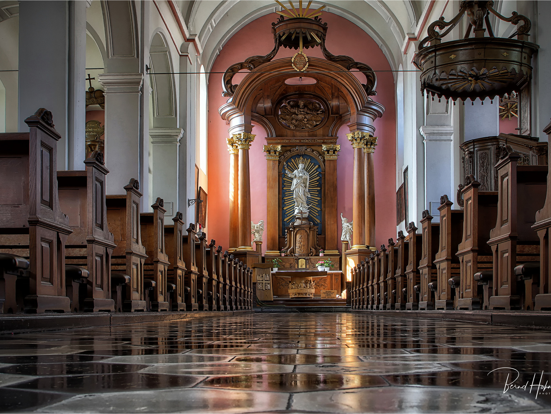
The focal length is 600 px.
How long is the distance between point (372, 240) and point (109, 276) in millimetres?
11140

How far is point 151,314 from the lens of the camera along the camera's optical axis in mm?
5154

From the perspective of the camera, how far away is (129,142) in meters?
10.7

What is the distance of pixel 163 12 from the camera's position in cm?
1301

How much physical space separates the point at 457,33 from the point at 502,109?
17.8 ft

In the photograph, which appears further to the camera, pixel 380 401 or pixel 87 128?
pixel 87 128

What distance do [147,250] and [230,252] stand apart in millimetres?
8802

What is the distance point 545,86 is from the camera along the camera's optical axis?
24.6 feet

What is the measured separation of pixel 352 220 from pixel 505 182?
12581 millimetres

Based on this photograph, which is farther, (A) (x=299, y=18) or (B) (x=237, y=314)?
(A) (x=299, y=18)

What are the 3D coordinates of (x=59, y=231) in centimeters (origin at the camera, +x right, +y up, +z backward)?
(-155, -17, -432)

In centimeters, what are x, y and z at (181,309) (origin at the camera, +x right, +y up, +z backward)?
(-115, -125, -731)

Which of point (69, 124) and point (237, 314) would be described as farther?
point (237, 314)

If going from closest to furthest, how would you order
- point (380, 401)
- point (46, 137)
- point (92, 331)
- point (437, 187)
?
point (380, 401), point (92, 331), point (46, 137), point (437, 187)

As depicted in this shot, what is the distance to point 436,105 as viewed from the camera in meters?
13.8

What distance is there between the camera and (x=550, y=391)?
2.81 feet

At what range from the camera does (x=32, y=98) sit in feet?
24.2

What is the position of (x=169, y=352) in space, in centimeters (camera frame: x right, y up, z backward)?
(-30, -40, -167)

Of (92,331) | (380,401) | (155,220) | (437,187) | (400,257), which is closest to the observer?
(380,401)

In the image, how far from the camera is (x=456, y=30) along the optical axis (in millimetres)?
11506

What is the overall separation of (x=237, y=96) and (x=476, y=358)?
49.5 feet

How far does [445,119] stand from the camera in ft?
45.8

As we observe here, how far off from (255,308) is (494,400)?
13.2 metres
